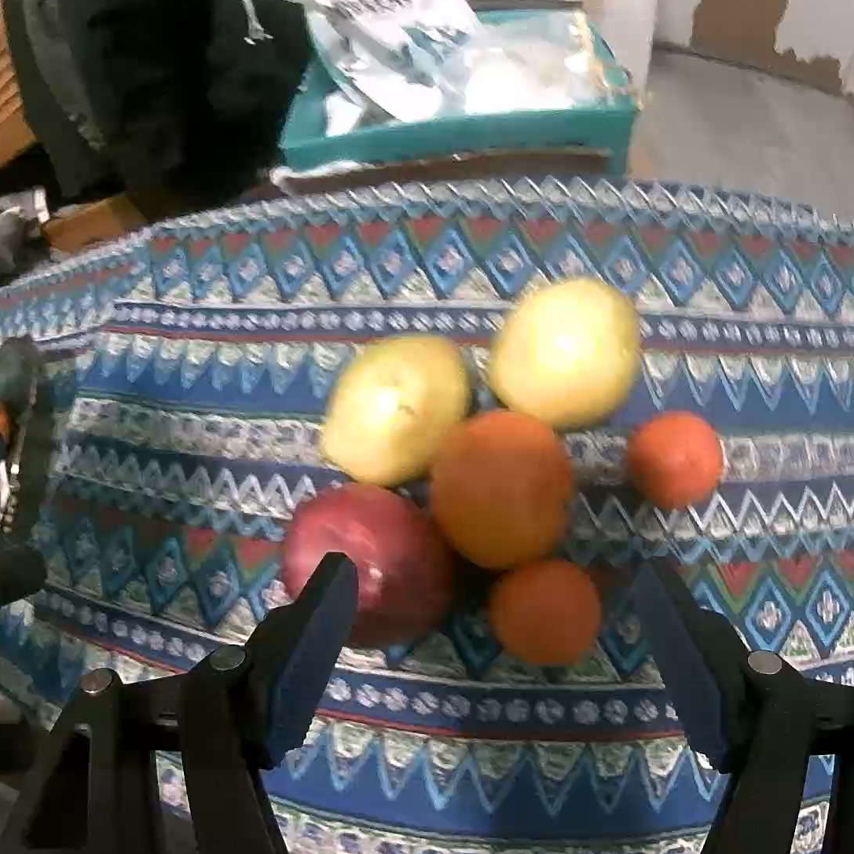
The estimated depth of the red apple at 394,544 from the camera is 17.5 centimetres.
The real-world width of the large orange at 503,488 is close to 5.8 centimetres.
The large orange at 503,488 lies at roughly 18.5 centimetres from the camera.
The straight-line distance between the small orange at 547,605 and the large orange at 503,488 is 4.9 centimetres.
